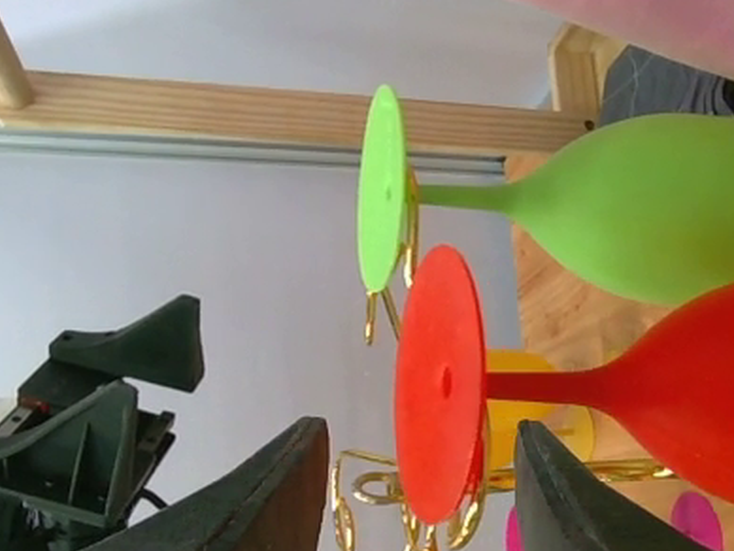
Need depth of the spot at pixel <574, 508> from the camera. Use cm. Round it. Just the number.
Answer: 9
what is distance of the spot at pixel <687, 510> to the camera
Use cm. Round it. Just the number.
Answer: 61
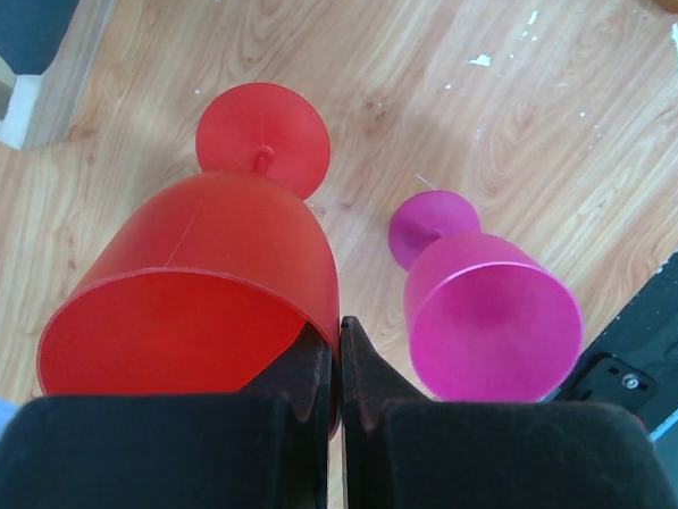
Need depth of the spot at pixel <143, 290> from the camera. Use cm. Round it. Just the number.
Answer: 15
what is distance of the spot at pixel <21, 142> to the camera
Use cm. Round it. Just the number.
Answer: 29
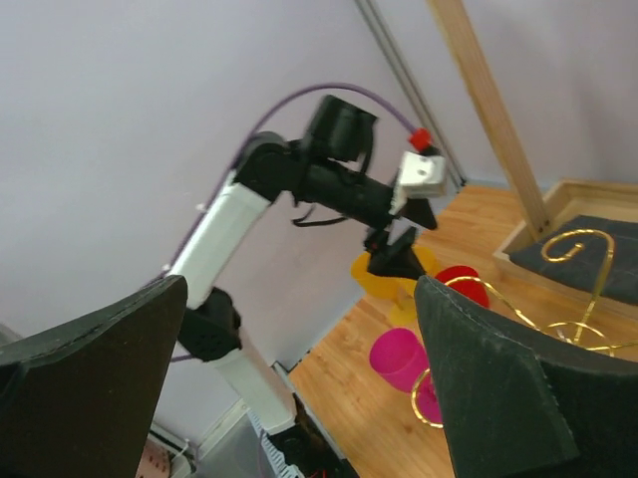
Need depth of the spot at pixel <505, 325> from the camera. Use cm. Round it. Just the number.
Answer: 10
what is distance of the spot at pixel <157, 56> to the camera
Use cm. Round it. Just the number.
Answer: 73
